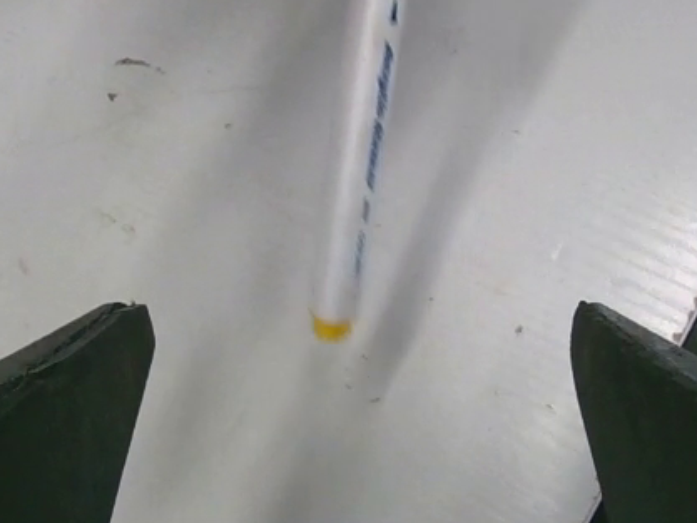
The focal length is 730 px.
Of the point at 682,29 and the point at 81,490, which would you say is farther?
the point at 682,29

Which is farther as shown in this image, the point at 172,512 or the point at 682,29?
the point at 172,512

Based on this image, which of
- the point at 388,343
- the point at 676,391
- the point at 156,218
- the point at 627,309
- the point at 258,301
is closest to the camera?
the point at 676,391

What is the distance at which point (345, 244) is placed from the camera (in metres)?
0.16

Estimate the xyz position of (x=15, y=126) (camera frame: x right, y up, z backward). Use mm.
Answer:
(-144, 59, -315)

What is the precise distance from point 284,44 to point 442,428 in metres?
0.15

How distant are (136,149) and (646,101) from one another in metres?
0.19

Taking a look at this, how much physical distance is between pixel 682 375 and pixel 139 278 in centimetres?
21.2

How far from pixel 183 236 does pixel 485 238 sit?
11.2 centimetres

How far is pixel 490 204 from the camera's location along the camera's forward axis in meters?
0.23

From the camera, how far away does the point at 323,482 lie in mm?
227

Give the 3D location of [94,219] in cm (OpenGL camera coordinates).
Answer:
(-10.0, 1.6, -28.6)

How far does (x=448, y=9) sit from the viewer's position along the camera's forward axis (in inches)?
9.81

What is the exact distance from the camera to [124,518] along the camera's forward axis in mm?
250

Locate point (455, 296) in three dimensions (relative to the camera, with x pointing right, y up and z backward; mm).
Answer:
(33, -11, -225)

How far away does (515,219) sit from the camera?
8.81 inches

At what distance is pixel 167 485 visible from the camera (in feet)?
0.81

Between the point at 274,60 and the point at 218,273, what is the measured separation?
0.08 m

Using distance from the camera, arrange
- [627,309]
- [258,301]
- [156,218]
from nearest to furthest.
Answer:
[627,309] → [258,301] → [156,218]

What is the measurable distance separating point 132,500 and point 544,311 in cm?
15.1

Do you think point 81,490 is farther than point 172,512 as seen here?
No

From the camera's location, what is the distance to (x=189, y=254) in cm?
26.6

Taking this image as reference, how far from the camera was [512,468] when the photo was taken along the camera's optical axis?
0.21 m
